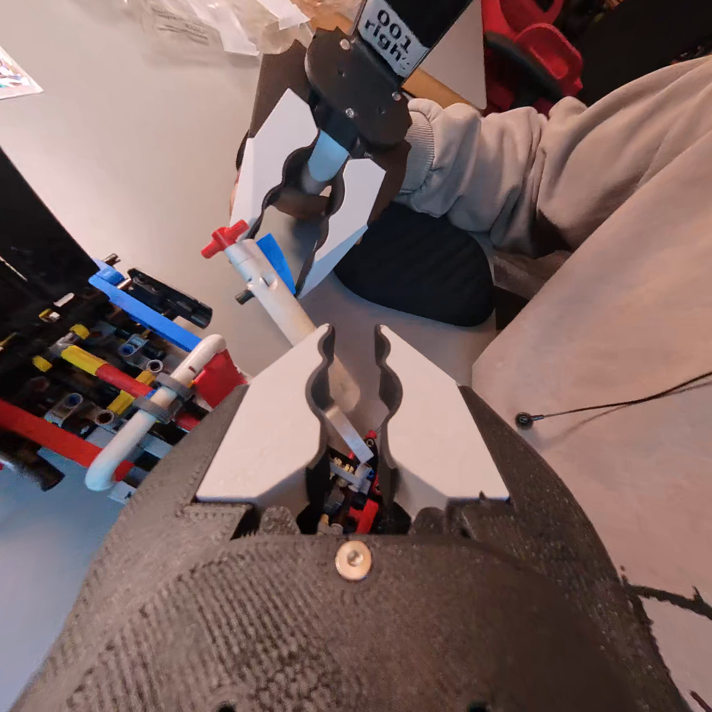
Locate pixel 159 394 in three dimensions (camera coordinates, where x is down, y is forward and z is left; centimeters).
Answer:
(1.6, 12.5, 8.2)

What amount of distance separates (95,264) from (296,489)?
0.493ft

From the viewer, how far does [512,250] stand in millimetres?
371

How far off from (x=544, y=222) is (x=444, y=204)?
0.363 feet

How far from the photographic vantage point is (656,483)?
160mm

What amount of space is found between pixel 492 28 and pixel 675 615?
42.71 inches

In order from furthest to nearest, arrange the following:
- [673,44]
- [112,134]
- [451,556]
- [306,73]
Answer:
[673,44]
[112,134]
[306,73]
[451,556]

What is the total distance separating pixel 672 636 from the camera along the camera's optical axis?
14.5 cm

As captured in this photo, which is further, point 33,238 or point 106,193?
point 106,193

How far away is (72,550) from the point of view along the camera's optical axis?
0.143 metres

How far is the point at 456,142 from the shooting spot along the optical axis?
28.0 centimetres

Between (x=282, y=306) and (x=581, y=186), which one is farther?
(x=581, y=186)

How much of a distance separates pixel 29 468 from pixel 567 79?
1155mm

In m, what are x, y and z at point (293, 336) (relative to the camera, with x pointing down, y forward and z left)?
(-0.010, 0.147, 0.031)

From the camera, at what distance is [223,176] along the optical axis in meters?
0.266

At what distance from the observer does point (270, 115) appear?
0.529ft

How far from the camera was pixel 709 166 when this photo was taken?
0.187 meters

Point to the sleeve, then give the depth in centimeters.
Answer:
(481, 165), 30.0 centimeters
